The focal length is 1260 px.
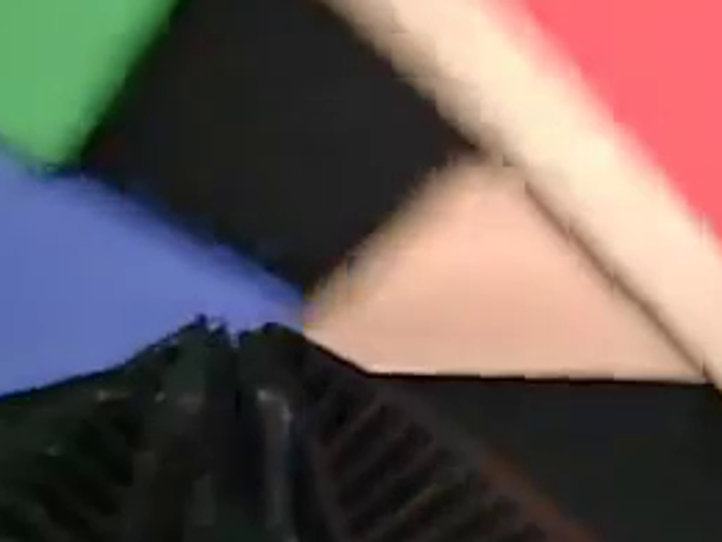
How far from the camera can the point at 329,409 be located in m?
0.116

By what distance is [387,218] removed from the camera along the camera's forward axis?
0.143 meters

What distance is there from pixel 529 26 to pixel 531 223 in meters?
0.022

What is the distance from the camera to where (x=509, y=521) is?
0.103 meters

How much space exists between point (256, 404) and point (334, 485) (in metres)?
0.017

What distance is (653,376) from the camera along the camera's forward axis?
5.77 inches

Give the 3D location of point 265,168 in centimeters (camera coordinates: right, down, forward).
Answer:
(-1.1, -1.1, 14.0)

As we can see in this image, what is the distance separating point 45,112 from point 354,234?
37 millimetres

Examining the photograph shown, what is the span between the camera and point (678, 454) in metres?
0.155

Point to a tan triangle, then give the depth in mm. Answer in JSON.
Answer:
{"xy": [487, 298], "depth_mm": 142}

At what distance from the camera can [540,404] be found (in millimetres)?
152

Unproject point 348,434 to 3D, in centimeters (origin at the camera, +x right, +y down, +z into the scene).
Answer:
(-0.1, 1.5, 11.3)

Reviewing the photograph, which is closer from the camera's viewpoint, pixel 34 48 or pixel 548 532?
pixel 548 532

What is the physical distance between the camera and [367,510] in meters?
0.104

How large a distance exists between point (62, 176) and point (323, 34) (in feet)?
0.105

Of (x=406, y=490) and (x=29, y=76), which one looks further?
(x=29, y=76)

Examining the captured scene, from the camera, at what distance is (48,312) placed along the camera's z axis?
13.8cm

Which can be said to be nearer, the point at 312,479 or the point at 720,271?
the point at 312,479
